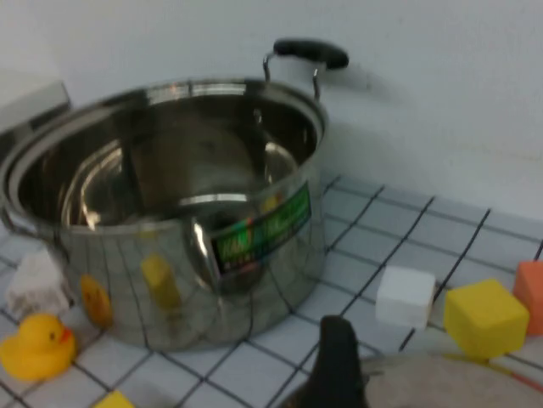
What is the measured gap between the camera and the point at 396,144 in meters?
0.491

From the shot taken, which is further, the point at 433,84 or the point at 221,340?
the point at 433,84

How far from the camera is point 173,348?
36.6 cm

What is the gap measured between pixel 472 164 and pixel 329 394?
418 mm

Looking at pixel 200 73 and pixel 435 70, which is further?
pixel 200 73

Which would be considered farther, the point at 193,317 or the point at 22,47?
the point at 22,47

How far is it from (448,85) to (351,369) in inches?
15.28

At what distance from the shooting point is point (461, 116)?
43.8 cm

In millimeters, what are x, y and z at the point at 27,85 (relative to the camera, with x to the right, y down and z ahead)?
(-354, -189, 758)

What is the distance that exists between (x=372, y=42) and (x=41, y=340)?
0.351 meters

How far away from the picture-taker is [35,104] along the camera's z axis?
748 millimetres

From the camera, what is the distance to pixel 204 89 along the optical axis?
0.464 metres

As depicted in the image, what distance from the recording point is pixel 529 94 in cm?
39.7

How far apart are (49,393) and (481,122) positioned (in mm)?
391

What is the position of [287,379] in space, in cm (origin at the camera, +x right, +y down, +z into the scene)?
(1.2, 11.0, 34.6)

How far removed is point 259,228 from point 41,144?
19.7 centimetres

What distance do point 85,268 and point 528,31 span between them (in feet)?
1.138

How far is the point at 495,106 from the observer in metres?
0.417

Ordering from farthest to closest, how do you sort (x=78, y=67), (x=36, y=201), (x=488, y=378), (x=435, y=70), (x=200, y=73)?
(x=78, y=67) → (x=200, y=73) → (x=435, y=70) → (x=36, y=201) → (x=488, y=378)

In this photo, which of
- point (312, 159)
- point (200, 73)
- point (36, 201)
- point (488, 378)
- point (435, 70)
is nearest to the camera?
point (488, 378)

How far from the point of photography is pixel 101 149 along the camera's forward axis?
1.457 ft

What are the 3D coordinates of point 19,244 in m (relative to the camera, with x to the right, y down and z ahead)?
(-0.249, 0.029, 0.516)

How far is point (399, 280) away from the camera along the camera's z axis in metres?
0.376
